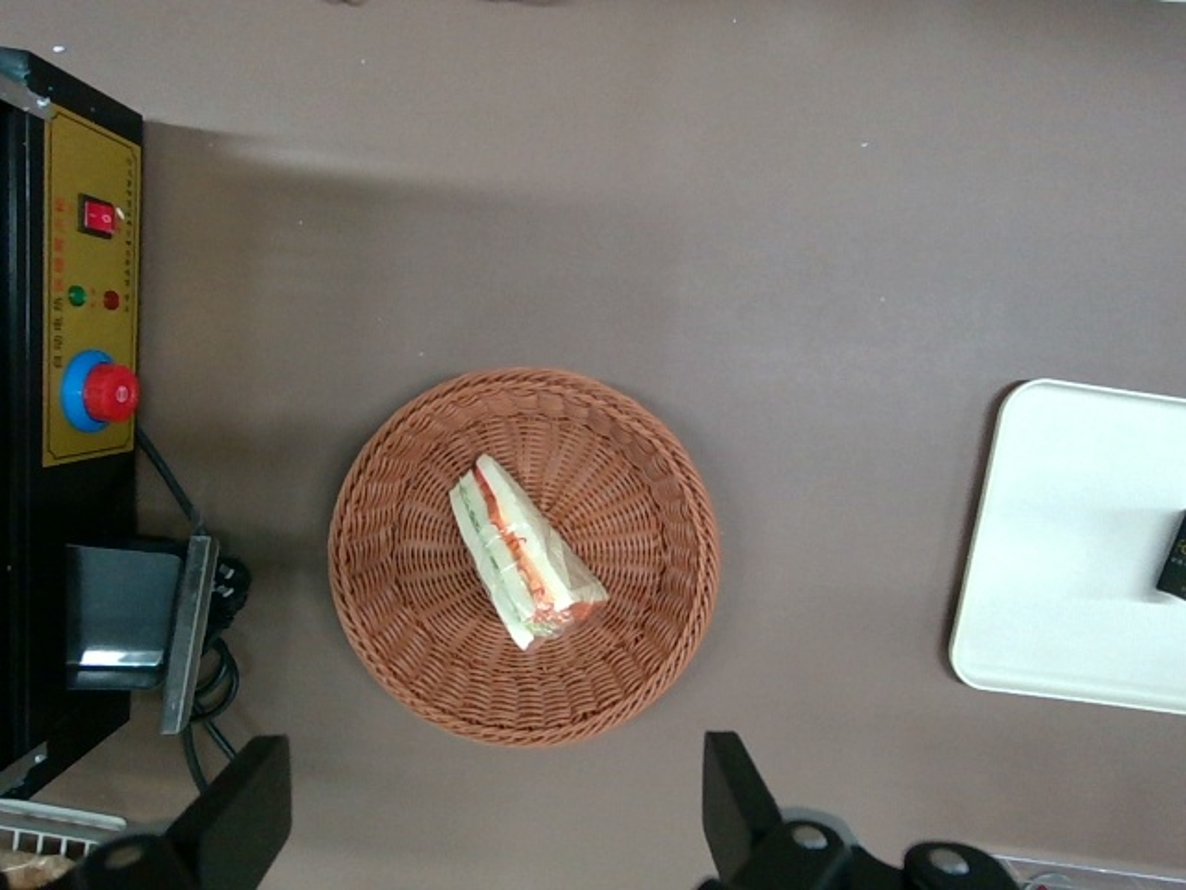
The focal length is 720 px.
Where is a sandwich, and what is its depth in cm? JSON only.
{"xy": [523, 559], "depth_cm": 49.7}
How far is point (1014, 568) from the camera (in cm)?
60.5
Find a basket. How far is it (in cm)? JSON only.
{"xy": [399, 622], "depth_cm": 57.6}
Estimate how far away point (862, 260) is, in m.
0.578
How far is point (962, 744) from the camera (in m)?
0.623
